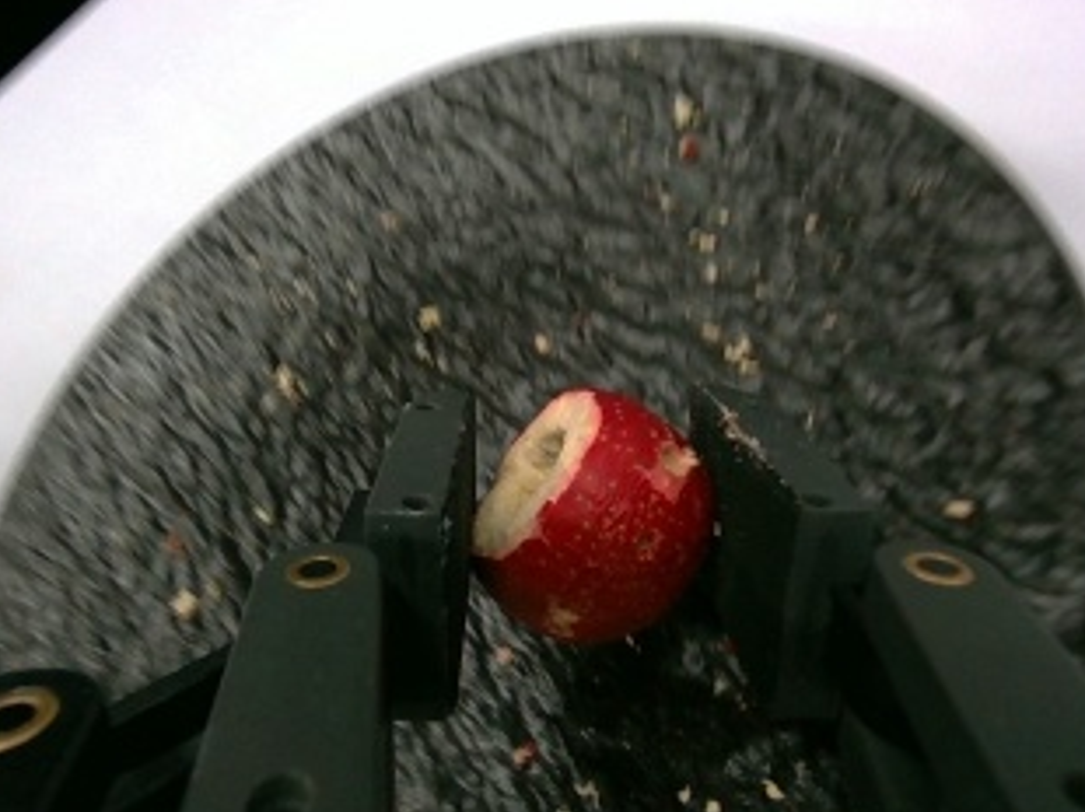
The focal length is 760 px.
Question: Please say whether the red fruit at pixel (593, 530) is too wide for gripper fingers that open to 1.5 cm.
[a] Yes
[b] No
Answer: [a]

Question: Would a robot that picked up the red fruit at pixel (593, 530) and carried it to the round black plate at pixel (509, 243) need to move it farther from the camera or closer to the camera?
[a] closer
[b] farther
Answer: [b]

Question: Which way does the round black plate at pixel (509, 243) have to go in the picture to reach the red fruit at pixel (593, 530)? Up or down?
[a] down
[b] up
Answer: [a]

